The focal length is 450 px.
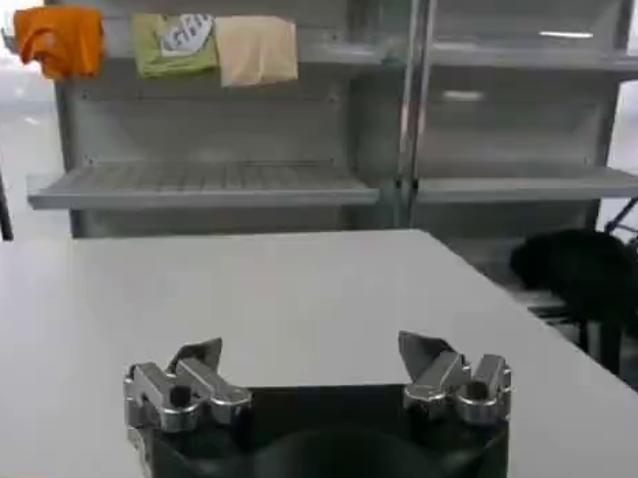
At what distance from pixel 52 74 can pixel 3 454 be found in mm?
1019

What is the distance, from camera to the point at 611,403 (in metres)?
0.338

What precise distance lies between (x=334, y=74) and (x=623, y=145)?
3.851 ft

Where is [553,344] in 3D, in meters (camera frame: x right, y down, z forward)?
(0.214, 0.097, 0.416)

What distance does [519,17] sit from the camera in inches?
62.31

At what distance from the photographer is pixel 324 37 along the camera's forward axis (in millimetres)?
1476

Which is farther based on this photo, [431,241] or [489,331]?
[431,241]

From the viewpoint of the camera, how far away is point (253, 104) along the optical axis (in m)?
1.489

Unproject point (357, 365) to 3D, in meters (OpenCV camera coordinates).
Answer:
(0.031, 0.105, 0.374)

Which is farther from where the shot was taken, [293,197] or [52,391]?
[293,197]

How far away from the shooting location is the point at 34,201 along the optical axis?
110.6 centimetres

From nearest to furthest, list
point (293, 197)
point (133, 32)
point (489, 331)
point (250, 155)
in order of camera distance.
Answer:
point (489, 331) → point (133, 32) → point (293, 197) → point (250, 155)

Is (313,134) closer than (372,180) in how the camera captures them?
No

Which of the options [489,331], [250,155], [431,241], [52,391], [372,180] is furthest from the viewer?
[250,155]

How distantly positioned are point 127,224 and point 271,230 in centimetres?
48.7

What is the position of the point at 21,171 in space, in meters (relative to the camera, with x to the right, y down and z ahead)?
(-1.104, -0.250, 1.632)

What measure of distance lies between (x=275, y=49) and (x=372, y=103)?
353 millimetres

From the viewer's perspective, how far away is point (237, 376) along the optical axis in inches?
13.86

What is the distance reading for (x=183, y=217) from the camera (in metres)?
1.528

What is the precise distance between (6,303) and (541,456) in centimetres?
49.5

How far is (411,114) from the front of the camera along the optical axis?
110.5cm

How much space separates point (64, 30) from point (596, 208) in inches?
74.12

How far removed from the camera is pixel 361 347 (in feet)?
1.310
